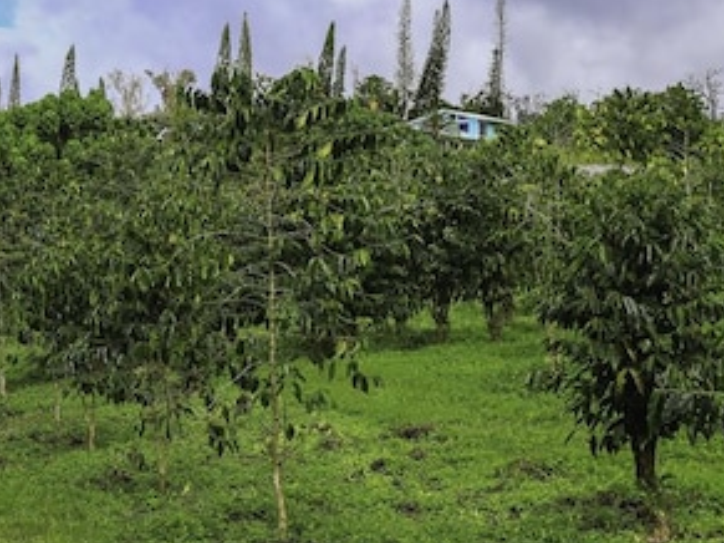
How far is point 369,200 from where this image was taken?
8.25 metres

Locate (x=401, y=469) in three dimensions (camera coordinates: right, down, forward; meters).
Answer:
(0.37, 1.85, 10.58)

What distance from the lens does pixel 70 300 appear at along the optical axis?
36.3 ft

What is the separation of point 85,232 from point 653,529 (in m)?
7.00

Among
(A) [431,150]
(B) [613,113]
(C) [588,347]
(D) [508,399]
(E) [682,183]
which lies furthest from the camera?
(B) [613,113]

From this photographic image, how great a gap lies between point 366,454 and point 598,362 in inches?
165

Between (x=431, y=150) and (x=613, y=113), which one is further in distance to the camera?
(x=613, y=113)

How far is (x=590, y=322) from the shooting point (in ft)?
25.3

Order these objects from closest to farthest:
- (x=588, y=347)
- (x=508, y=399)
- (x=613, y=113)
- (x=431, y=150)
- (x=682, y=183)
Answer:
1. (x=588, y=347)
2. (x=682, y=183)
3. (x=508, y=399)
4. (x=431, y=150)
5. (x=613, y=113)

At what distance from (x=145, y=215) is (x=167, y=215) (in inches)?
20.2

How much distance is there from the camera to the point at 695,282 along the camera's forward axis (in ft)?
25.3

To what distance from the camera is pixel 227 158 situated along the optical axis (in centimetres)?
804

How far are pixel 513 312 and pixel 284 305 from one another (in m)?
15.3

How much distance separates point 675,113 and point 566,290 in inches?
1341

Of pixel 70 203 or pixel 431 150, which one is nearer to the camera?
pixel 70 203

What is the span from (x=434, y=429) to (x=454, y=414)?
816 millimetres

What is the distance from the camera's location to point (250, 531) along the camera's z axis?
8.48 metres

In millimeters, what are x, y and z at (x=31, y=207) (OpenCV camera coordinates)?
(-5193, -995, 17636)

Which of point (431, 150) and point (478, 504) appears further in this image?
point (431, 150)

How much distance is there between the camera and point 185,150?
947 centimetres

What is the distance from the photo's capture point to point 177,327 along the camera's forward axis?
9163 mm

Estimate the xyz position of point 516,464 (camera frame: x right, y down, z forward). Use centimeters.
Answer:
(140, 176, 1031)

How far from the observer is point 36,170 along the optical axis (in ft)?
62.4
